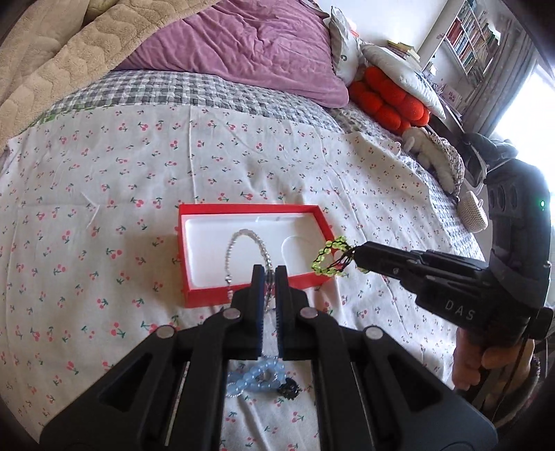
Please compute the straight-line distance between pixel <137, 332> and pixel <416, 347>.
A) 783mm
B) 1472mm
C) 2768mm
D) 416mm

D

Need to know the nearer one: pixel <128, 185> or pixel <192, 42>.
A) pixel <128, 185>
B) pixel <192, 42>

A

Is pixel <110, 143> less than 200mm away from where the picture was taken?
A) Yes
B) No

B

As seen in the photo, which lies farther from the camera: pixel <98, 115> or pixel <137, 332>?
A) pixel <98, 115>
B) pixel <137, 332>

A

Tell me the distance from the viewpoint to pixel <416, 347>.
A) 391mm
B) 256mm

B

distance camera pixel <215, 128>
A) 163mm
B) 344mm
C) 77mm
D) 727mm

B

